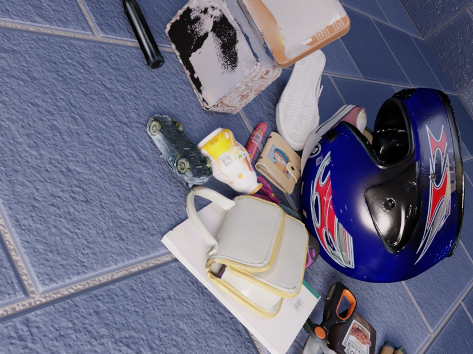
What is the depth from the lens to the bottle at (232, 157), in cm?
78.0
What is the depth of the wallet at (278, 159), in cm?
93.6
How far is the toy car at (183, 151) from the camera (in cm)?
72.6
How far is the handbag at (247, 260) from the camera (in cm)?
68.5
